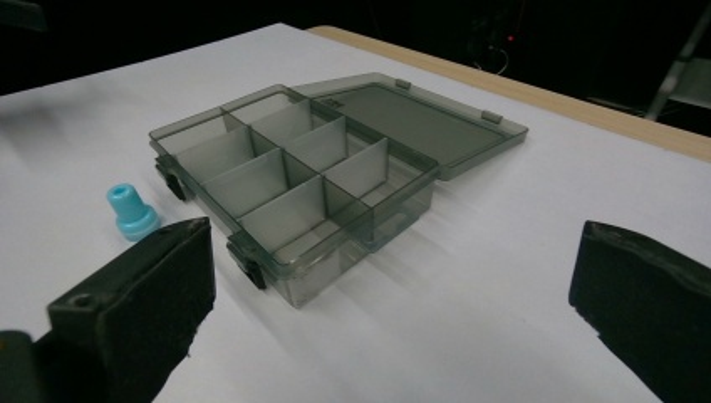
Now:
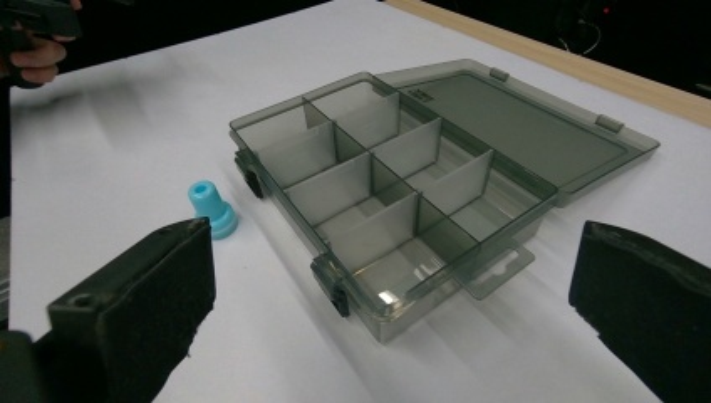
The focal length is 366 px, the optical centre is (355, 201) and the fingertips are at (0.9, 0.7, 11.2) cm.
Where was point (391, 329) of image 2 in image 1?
[301, 291]
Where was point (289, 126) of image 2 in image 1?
[208, 134]
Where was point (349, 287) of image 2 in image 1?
[260, 258]
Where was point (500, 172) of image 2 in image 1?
[396, 156]
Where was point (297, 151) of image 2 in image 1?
[215, 153]
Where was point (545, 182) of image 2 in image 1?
[429, 158]
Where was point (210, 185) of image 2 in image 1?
[129, 187]
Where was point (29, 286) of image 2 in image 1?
out of view
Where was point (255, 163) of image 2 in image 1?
[175, 166]
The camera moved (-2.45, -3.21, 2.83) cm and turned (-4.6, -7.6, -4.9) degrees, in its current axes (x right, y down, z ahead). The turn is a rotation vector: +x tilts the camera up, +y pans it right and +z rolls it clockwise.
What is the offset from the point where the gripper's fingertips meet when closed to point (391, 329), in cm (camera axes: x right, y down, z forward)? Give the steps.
Match in image 1: (301, 291)
Lens distortion: small
Corrected for the turn = (301, 291) rotated by (4.6, 7.6, 4.9) degrees = (344, 257)
Disparity in y = 257 - 329 = -72 px
Pixels from centre = 257 - 201 = 56 px
Depth = (focal length * move down - pixels from centre * move ahead) / disparity = (366 * (-3.21) - 56 * 2.83) / (-72) = (-1174.86 - 158.48) / (-72) = -1333.34 / (-72) = 18.5 cm
Right of the camera = (x - centre x) * depth / focal length = (391 - 355) * 18.5 / 366 = 1.8 cm
Down from the camera = (y - centre y) * depth / focal length = (329 - 201) * 18.5 / 366 = 6.5 cm
From the fingertips = (right, down, depth) - fingertips = (1.8, 6.5, 18.5) - (0.9, 0.7, 11.2) = (0.9, 5.8, 7.3) cm
Would the fingertips close on that exact spot? no
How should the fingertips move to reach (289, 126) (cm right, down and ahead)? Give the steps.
Match in image 1: (208, 134)
Lens distortion: small
Corrected for the turn = (208, 134) rotated by (4.6, 7.6, 4.9) degrees = (267, 97)
Disparity in y = 97 - 126 = -29 px
Pixels from centre = 97 - 201 = -104 px
Depth = (focal length * move down - pixels from centre * move ahead) / disparity = (366 * (-3.21) - (-104) * 2.83) / (-29) = (-1174.86 - (-294.32)) / (-29) = -880.54 / (-29) = 30.4 cm
Right of the camera = (x - centre x) * depth / focal length = (289 - 355) * 30.4 / 366 = -5.5 cm
Down from the camera = (y - centre y) * depth / focal length = (126 - 201) * 30.4 / 366 = -6.2 cm
From the fingertips = (right, down, depth) - fingertips = (-5.5, -6.2, 30.4) - (0.9, 0.7, 11.2) = (-6.4, -6.9, 19.2) cm
Would the fingertips close on that exact spot? no
